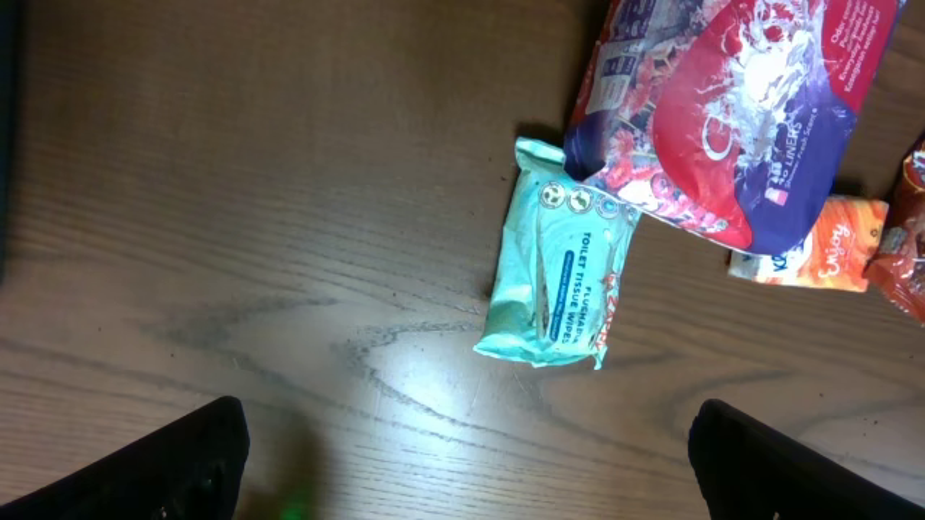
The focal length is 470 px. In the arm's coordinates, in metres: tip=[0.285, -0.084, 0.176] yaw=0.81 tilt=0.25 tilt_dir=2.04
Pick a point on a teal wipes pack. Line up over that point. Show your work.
Teal wipes pack: at (570, 226)
Spot straight below the gripper: (438, 247)
Offset right in the image ~ 0.068 m
Offset up in the image ~ 0.018 m
Image right, in the arm's axes = (cos(yaw), sin(yaw)) = (cos(0.81), sin(0.81)) = (0.689, 0.724)
Image up, in the arm's axes = (-sin(yaw), cos(yaw)) = (-0.724, 0.689)
Move = offset right * image right + offset up * image up = 0.068 * (0.689, 0.724) + 0.018 * (-0.724, 0.689) = (0.034, 0.062) m
Goal = tip + move = (0.285, -0.084) + (0.034, 0.062) = (0.319, -0.022) m
Length of the move = sqrt(0.034**2 + 0.062**2) = 0.071 m
Lined up to begin with (within 0.02 m)? 0.071 >= 0.02, so no
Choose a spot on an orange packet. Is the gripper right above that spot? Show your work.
Orange packet: at (824, 265)
Spot straight below the gripper: (438, 247)
Offset right in the image ~ 0.217 m
Offset up in the image ~ -0.005 m
Image right, in the arm's axes = (cos(yaw), sin(yaw)) = (cos(0.81), sin(0.81)) = (0.689, 0.724)
Image up, in the arm's axes = (-sin(yaw), cos(yaw)) = (-0.724, 0.689)
Move = offset right * image right + offset up * image up = 0.217 * (0.689, 0.724) + (-0.005) * (-0.724, 0.689) = (0.153, 0.154) m
Goal = tip + move = (0.285, -0.084) + (0.153, 0.154) = (0.438, 0.070) m
Length of the move = sqrt(0.153**2 + 0.154**2) = 0.217 m
Lined up (within 0.02 m)? 0.217 >= 0.02, so no
